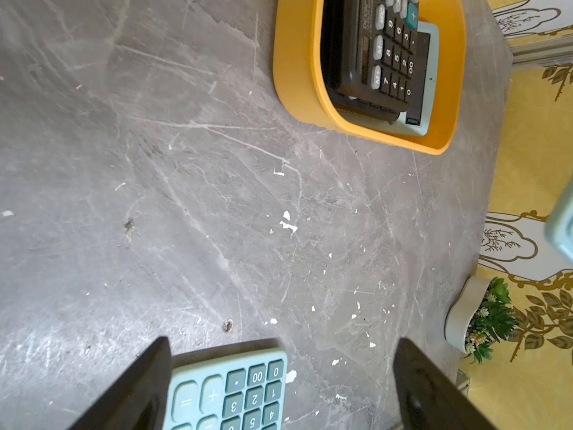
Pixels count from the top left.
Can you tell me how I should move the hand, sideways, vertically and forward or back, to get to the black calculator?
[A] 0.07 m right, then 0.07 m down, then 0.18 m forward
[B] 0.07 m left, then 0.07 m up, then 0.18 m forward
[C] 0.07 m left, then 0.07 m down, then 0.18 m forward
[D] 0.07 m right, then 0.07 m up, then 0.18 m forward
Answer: [D]
